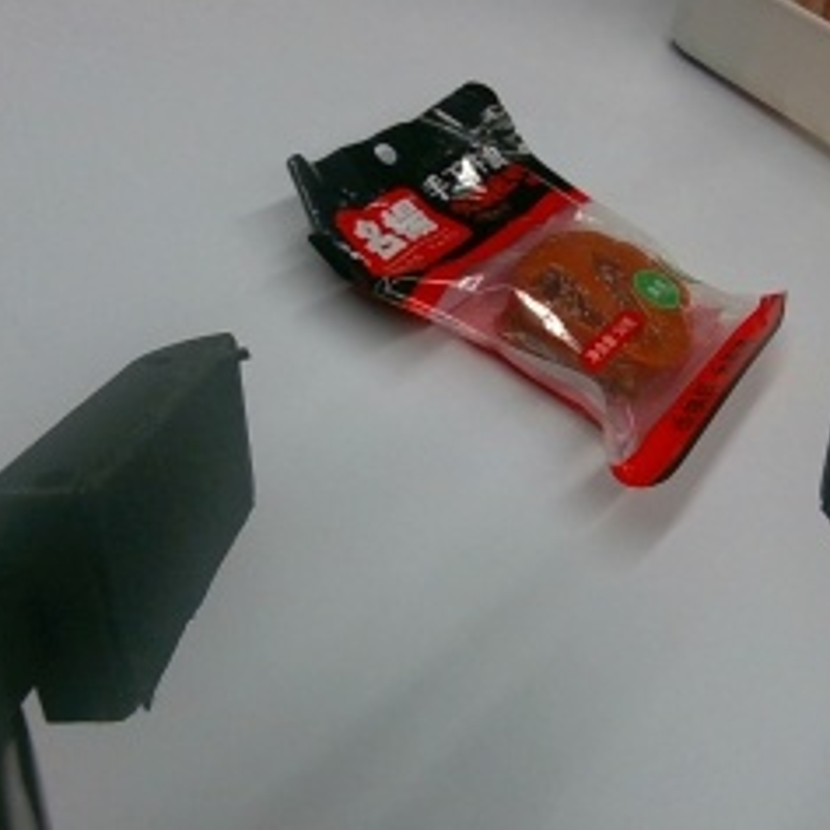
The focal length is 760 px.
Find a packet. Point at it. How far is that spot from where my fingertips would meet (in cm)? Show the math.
Where the fingertips would meet: pixel (527, 377), depth ≈ 10.8 cm
Packet: pixel (453, 225), depth ≈ 26.0 cm
Forward = object depth - fingertip depth = 26.0 - 10.8 = 15.2 cm
Right of the fingertips ≈ -1.8 cm
Down from the fingertips ≈ -5.9 cm
Distance = √(forward² + right² + down²) = √(15.2² + (-1.8)² + (-5.9)²) = 16.4 cm
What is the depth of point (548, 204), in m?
0.278
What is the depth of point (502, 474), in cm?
21.4
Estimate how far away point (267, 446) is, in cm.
20.2
